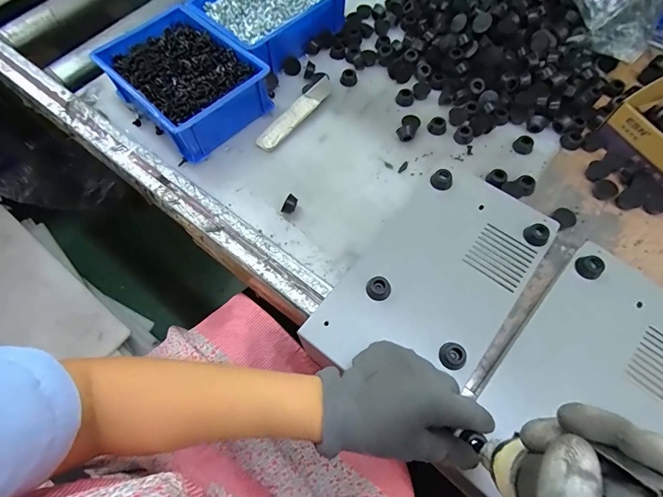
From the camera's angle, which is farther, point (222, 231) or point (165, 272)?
point (165, 272)

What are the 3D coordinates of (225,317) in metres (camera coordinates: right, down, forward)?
(-0.136, 0.088, 0.471)

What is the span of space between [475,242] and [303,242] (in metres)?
0.19

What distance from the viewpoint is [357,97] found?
1.699ft

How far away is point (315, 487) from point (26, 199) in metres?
1.22

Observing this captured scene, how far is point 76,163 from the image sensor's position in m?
1.08

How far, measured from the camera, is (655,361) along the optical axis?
0.34m

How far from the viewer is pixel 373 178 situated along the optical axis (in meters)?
0.46

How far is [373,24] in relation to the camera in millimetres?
578

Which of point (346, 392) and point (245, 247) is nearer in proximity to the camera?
point (346, 392)

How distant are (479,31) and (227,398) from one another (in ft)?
1.79

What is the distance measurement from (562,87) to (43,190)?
133.4 centimetres

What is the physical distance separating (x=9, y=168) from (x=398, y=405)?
1240mm

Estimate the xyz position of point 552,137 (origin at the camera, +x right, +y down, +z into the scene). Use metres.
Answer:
(0.285, -0.143, 0.473)

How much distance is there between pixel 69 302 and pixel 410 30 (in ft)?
3.35

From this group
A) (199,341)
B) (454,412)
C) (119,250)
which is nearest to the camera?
(454,412)

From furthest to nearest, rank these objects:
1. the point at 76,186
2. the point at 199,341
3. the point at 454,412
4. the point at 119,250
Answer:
the point at 119,250, the point at 76,186, the point at 199,341, the point at 454,412

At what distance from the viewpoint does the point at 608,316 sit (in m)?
0.36

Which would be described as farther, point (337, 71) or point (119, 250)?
point (119, 250)

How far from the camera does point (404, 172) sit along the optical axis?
0.46m

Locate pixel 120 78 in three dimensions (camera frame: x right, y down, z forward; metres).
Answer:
(-0.255, -0.206, 0.444)

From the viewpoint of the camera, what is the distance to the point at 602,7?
48.5 centimetres

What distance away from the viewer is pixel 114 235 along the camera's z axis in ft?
4.34
